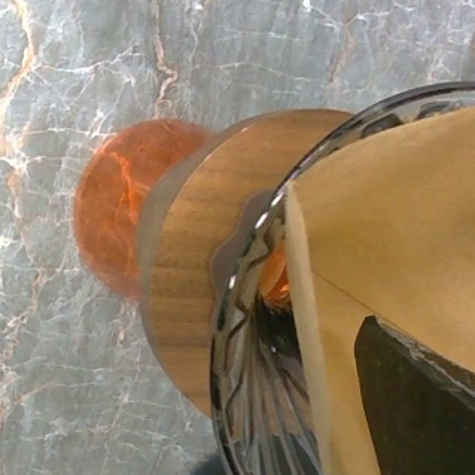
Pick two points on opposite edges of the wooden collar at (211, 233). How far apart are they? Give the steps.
Actual span ≈ 7.3 cm
Edges: (155, 355), (267, 113)
Apparent span = √((267 − 155)² + (355 − 113)²) = 267 px
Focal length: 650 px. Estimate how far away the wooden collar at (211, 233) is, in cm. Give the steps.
Distance from the camera = focal length × actual span ÷ apparent span = 650 × 7.3 ÷ 267 = 17.8 cm
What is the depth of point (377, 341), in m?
0.134
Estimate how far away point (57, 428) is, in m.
0.325
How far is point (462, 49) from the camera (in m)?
0.359
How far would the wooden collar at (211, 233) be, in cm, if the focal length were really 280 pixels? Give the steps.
Distance from the camera = focal length × actual span ÷ apparent span = 280 × 7.3 ÷ 267 = 7.7 cm
